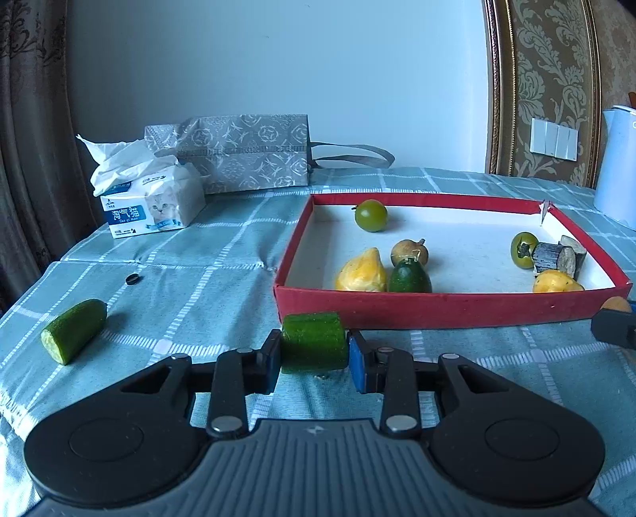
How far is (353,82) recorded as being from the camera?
0.628 m

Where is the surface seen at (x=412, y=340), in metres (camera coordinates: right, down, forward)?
(0.064, 0.050, 0.186)

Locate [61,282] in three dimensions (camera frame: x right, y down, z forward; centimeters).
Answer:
(-32.1, 2.2, 27.3)

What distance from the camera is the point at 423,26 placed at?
20.49 inches

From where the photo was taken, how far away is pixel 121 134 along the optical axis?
0.724 m

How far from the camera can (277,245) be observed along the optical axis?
12.19 inches

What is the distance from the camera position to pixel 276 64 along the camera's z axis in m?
0.619

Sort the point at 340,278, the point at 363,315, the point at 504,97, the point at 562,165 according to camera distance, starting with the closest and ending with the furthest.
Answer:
the point at 363,315 → the point at 340,278 → the point at 504,97 → the point at 562,165

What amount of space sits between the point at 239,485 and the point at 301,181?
1.437 ft

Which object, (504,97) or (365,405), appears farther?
(504,97)

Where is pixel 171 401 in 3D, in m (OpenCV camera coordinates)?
(-0.038, 0.036, 0.067)

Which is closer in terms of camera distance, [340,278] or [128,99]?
[340,278]

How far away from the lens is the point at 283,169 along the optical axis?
1.492ft

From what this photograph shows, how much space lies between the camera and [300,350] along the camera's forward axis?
140 mm

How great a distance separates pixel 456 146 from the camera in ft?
2.221

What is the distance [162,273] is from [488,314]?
0.293 m

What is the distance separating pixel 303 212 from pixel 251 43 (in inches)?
23.88

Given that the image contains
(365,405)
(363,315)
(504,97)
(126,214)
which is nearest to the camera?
(365,405)

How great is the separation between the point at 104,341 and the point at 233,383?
193mm

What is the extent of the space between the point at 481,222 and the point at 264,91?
2.010ft

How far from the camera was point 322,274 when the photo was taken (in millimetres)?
257

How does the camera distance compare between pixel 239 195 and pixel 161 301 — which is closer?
pixel 161 301

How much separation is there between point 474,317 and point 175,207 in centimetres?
35.5
